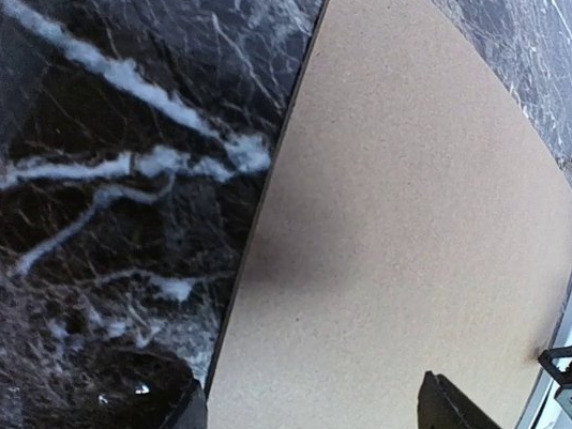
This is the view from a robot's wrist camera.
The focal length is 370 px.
Describe the move, relative to the hand, that would put the fingertips at the brown backing board at x=412, y=250.
(A) right: 4 cm, up: 1 cm, forward: 6 cm (B) left: 4 cm, up: 1 cm, forward: 6 cm
(A) right: 4 cm, up: 1 cm, forward: 6 cm
